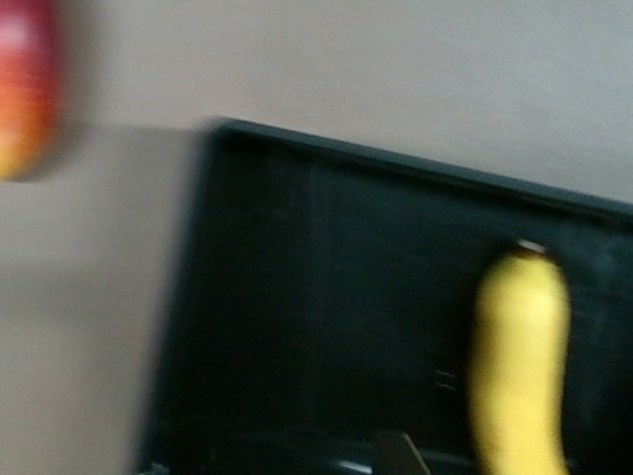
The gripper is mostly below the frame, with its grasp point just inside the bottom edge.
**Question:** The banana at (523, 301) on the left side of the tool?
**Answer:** no

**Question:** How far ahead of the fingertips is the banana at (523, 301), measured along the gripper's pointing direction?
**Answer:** 16.1 cm

